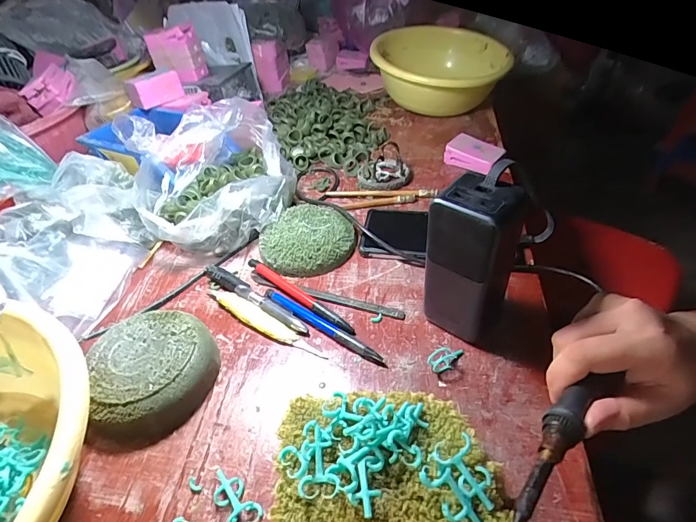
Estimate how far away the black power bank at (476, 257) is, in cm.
31.7
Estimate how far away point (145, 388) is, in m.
0.310
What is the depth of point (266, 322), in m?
0.372
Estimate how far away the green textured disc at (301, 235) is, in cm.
45.2
